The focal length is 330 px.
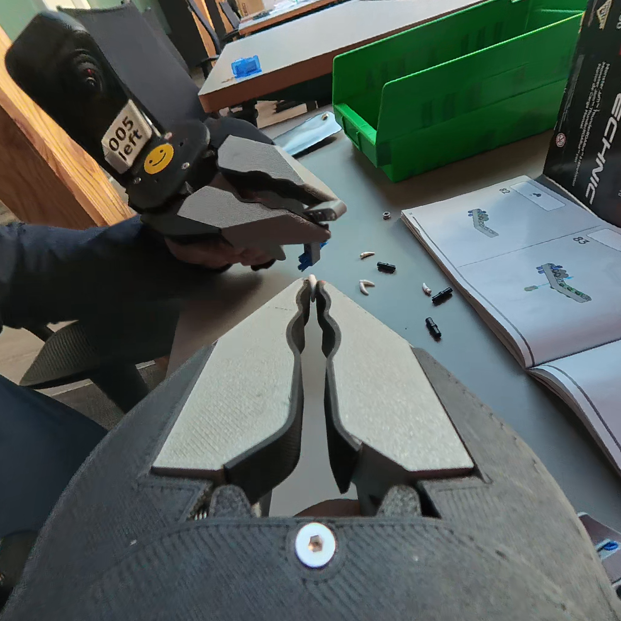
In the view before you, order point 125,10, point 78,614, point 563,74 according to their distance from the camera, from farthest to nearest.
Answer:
point 125,10
point 563,74
point 78,614

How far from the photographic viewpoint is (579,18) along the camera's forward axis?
0.30m

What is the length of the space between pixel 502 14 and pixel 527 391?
0.54m

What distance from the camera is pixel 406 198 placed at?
35.9cm

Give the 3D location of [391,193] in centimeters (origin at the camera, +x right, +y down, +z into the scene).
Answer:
(9.0, -13.0, 37.4)

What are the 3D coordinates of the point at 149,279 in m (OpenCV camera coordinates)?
(-0.158, -0.030, 0.328)

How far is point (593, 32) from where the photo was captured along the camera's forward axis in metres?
0.23

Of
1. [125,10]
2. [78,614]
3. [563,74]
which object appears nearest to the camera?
[78,614]

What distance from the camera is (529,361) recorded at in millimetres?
191

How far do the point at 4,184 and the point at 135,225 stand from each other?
2.329ft

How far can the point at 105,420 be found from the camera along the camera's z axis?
3.902ft

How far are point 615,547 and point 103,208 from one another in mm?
1050

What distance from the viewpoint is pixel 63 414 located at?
0.993ft

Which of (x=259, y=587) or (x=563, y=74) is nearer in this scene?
(x=259, y=587)

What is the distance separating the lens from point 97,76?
190 mm

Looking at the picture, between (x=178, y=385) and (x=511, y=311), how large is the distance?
0.670 feet

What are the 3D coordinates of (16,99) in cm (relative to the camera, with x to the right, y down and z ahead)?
(-60.0, -42.9, 69.2)

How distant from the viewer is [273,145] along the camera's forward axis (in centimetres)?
20.6

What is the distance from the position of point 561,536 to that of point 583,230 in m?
0.28

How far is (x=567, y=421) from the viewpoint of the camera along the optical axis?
0.17 m

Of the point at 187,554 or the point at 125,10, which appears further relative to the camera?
the point at 125,10

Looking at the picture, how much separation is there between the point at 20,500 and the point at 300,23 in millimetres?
1623
